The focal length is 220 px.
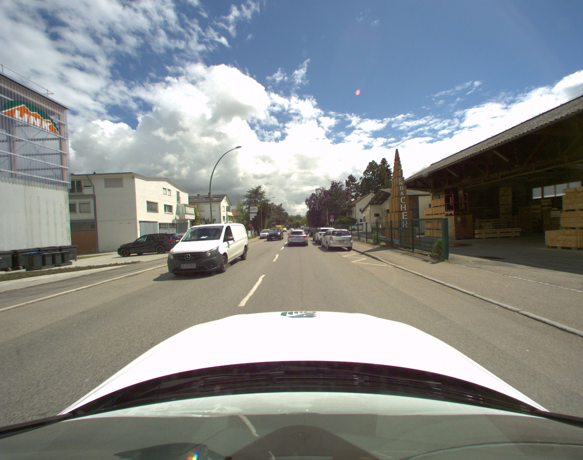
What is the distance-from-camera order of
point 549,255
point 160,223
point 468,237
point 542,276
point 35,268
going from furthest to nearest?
point 160,223 → point 468,237 → point 35,268 → point 549,255 → point 542,276

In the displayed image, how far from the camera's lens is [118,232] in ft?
90.7

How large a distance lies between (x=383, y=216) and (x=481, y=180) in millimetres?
21968

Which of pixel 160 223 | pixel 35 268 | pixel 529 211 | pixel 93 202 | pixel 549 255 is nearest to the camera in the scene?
pixel 549 255

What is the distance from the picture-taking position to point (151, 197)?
30.7m

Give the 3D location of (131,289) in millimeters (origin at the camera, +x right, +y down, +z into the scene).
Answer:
(-4614, 1700, 6152)

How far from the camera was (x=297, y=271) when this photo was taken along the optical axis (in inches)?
304

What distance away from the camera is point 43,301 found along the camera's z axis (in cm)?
551

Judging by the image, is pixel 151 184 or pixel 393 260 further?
pixel 151 184

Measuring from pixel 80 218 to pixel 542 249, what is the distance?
4281cm

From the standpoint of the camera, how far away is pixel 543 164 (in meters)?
12.4

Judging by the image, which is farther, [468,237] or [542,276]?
[468,237]

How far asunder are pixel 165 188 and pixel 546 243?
41071 millimetres

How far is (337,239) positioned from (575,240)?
35.6 ft

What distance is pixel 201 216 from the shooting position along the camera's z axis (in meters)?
60.7

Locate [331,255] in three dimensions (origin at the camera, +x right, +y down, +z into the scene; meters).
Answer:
(1.98, 1.49, 12.17)

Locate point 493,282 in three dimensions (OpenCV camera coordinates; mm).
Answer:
(5023, 1352, 5547)

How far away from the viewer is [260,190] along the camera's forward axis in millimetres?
61135

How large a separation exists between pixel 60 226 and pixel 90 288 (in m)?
16.6

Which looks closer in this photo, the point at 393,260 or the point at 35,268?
the point at 393,260

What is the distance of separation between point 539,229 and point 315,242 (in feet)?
67.1

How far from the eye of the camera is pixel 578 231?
978 cm

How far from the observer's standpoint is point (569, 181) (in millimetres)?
19086
